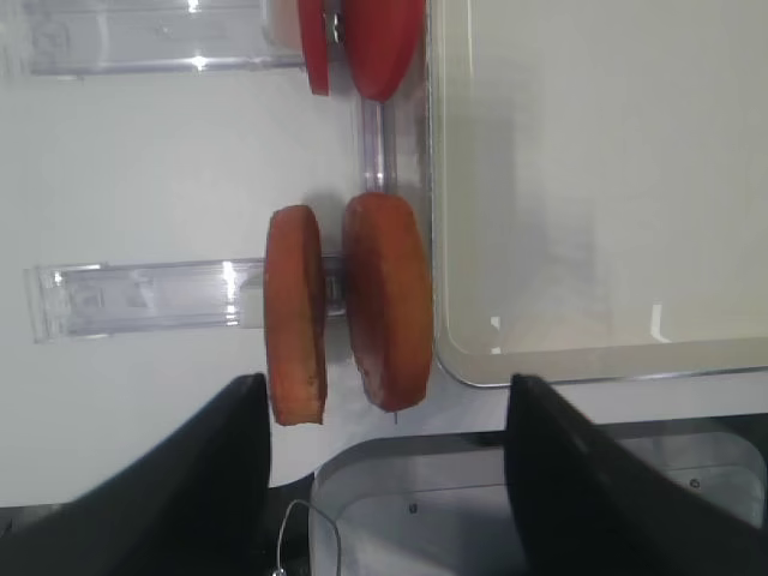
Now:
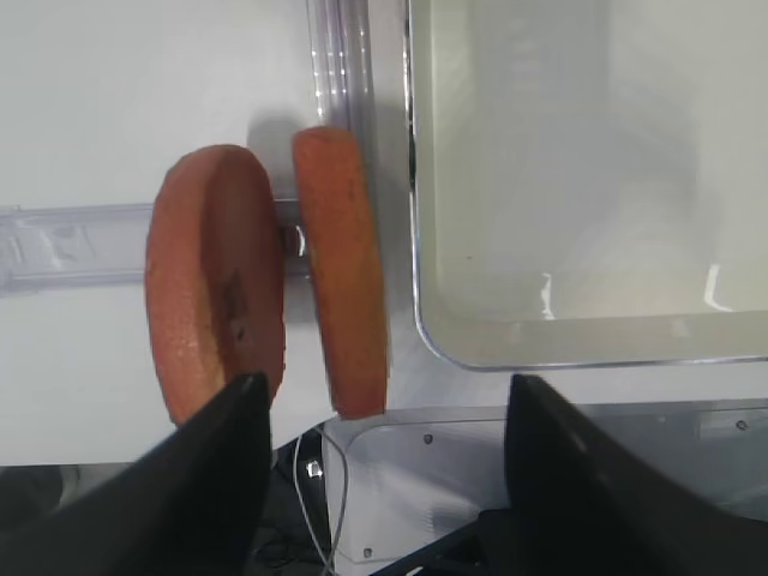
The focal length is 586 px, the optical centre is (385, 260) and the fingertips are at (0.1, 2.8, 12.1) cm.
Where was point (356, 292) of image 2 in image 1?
[413, 293]
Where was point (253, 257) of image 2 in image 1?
[319, 287]
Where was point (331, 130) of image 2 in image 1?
[381, 193]
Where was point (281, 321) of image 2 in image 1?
[323, 356]
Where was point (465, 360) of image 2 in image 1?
[470, 379]
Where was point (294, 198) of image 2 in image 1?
[335, 254]
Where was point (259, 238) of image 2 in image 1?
[320, 276]
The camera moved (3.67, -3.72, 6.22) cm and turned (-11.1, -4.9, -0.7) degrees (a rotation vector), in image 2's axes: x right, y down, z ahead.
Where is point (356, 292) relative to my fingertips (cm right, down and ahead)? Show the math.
In image 1: (413, 293)
Lens distortion: small
With the camera's turn undone = (413, 293) rotated by (11.1, 4.9, 0.7) degrees = (464, 179)
Shift in y = 179 - 292 = -113 px
Pixels from centre = 179 - 260 = -81 px
Depth = (focal length * move down - pixels from centre * move ahead) / shift = (586 * (-3.72) - (-81) * 6.22) / (-113) = (-2179.92 - (-503.82)) / (-113) = -1676.1 / (-113) = 14.8 cm
Right of the camera = (x - centre x) * depth / focal length = (356 - 385) * 14.8 / 586 = -0.7 cm
Down from the camera = (y - centre y) * depth / focal length = (292 - 260) * 14.8 / 586 = 0.8 cm
Offset = (right, down, depth) - fingertips = (-0.7, 0.8, 14.8) - (0.1, 2.8, 12.1) = (-0.8, -2.0, 2.7) cm
Between the fingers? no
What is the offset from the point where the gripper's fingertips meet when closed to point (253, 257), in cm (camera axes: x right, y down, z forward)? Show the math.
In image 1: (319, 287)
Lens distortion: small
With the camera's turn undone = (319, 287) rotated by (11.1, 4.9, 0.7) degrees = (370, 172)
Shift in x = 370 - 253 = 117 px
Pixels from centre = 370 - 385 = -15 px
Depth = (focal length * move right - pixels from centre * move ahead) / shift = (586 * 3.67 - (-15) * 6.22) / 117 = (2150.62 - (-93.3)) / 117 = 2243.92 / 117 = 19.2 cm
Right of the camera = (x - centre x) * depth / focal length = (253 - 385) * 19.2 / 586 = -4.3 cm
Down from the camera = (y - centre y) * depth / focal length = (257 - 260) * 19.2 / 586 = -0.1 cm
Offset = (right, down, depth) - fingertips = (-4.3, -0.1, 19.2) - (0.1, 2.8, 12.1) = (-4.4, -2.9, 7.1) cm
Between the fingers? no
